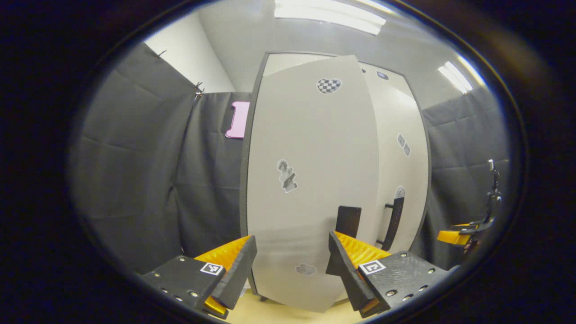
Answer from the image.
Estimate how far from the lens the surface at x=206, y=124 is. Report lengths in inches.
Answer: 37.0 in.
What's farther from the viewpoint: the surface at x=232, y=127 or the surface at x=252, y=76?
Answer: The surface at x=252, y=76.
Which is nearer to us in this shot, the surface at x=270, y=151 or the surface at x=246, y=82?
Answer: The surface at x=270, y=151.
Taking 55 in as the threshold, is the surface at x=201, y=118 beyond it from the camera? Return a boolean.
Answer: False
